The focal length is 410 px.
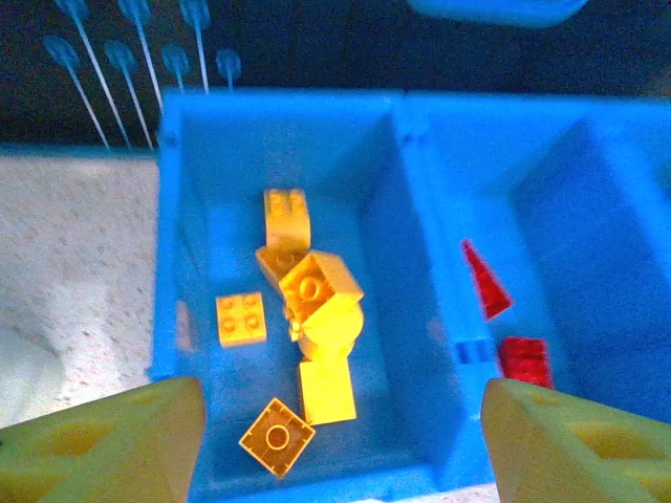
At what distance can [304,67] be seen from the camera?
0.309 meters

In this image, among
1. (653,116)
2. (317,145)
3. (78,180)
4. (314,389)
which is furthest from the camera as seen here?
(78,180)

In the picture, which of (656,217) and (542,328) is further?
(542,328)

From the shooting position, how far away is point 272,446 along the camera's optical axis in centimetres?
23.2

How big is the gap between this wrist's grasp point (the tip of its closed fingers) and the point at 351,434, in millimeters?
208

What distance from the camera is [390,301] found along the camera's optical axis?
0.287 meters

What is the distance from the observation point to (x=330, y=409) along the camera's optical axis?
0.831ft

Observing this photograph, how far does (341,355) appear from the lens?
259 millimetres

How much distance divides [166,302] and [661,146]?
373mm

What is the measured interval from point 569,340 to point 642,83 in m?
0.231

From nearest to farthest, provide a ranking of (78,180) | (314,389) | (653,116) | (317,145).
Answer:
(314,389), (317,145), (653,116), (78,180)

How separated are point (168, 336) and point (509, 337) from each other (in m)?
0.244

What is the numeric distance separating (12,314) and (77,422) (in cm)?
27.6

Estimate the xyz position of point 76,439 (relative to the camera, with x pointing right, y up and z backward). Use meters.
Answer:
(-0.046, -0.033, -0.071)

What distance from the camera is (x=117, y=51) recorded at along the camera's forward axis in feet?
0.929

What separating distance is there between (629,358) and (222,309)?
280 millimetres

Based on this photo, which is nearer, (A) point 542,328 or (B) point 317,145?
(B) point 317,145

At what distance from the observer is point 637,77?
1.116 feet

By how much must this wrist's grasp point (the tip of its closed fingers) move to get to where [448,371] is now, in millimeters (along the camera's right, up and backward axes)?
(56, -27, -114)

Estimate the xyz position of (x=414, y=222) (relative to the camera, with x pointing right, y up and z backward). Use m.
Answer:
(0.047, 0.017, -0.242)

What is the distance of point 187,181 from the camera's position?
249 millimetres

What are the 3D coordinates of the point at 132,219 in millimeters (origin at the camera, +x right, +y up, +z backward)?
(-162, 25, -324)

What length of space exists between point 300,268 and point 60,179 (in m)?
0.231

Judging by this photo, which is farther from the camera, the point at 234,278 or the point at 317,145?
the point at 234,278

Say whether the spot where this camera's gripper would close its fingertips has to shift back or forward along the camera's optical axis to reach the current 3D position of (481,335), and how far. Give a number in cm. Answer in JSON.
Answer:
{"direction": "forward", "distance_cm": 11.5}

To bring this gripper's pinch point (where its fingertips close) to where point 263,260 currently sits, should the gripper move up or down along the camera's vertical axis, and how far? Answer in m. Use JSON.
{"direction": "up", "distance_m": 0.027}

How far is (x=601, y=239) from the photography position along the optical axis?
0.295m
